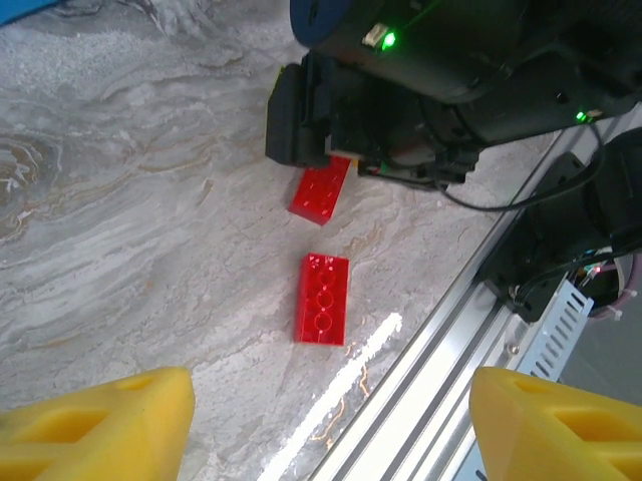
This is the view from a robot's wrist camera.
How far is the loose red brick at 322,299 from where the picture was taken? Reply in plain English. I'd estimate 11.1 inches.
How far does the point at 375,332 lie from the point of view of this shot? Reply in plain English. I'd say 12.2 inches.
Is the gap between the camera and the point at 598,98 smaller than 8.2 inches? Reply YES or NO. YES
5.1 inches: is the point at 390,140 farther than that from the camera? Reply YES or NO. YES
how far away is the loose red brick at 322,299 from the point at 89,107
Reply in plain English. About 8.7 inches, straight-line.
